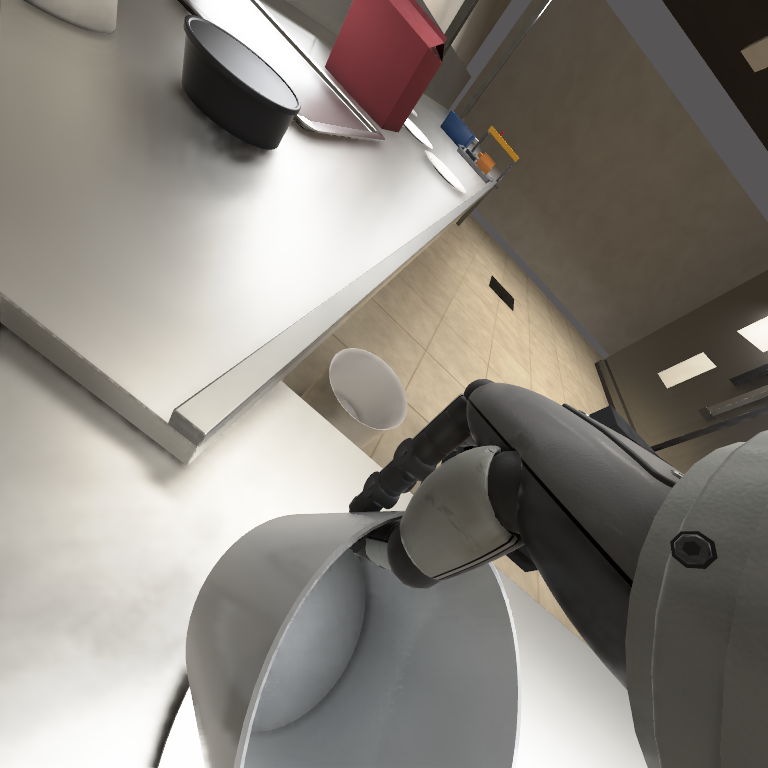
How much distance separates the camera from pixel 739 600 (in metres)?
0.03

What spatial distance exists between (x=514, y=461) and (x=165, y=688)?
0.29 m

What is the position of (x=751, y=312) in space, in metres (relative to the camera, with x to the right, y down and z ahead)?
(4.857, -0.945, 4.230)

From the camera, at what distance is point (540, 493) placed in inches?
2.42

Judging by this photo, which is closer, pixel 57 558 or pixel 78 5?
pixel 57 558

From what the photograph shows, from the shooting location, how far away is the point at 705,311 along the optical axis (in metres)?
4.85

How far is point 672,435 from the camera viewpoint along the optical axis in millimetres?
3872

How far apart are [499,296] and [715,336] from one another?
3005 millimetres

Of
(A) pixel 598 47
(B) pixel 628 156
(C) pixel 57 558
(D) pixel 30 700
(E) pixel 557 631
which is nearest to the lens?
(D) pixel 30 700

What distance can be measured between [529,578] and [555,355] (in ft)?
11.97

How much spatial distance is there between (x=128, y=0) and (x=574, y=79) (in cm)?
771.3

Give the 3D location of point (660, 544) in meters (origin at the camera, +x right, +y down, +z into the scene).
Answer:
(0.034, 0.020, 0.040)

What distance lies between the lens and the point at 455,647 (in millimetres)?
135

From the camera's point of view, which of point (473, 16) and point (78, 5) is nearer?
point (78, 5)

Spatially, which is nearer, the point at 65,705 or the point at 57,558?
the point at 65,705

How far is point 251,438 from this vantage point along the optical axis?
1.107 feet

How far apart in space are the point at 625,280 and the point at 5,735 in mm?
8881

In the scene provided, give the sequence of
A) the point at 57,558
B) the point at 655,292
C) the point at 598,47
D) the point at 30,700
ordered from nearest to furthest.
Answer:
the point at 30,700, the point at 57,558, the point at 598,47, the point at 655,292

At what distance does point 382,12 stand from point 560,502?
163.5 centimetres

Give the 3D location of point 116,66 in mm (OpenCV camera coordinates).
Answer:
(-371, -440, 444)

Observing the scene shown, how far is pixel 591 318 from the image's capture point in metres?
7.46

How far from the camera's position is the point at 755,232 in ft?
18.98

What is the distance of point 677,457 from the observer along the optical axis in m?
3.64
